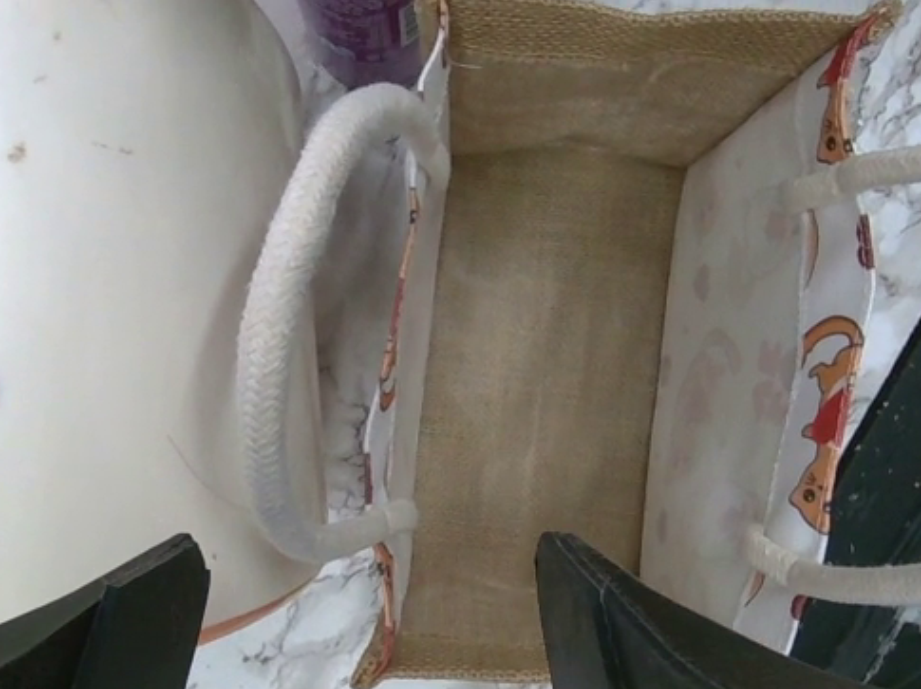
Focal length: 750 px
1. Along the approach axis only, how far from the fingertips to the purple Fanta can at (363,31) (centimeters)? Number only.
24.2
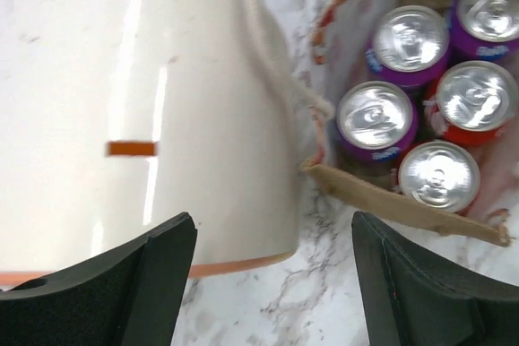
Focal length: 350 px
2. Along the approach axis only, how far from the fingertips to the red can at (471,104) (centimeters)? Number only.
12.1
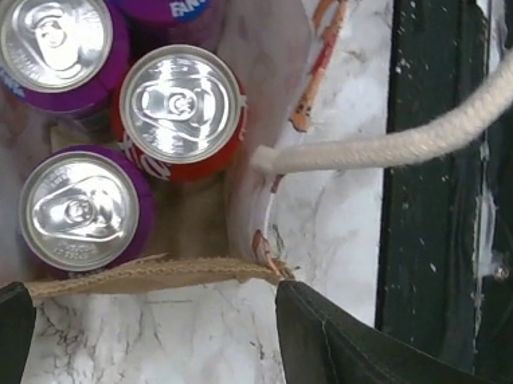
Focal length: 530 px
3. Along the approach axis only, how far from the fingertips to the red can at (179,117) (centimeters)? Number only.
10.7
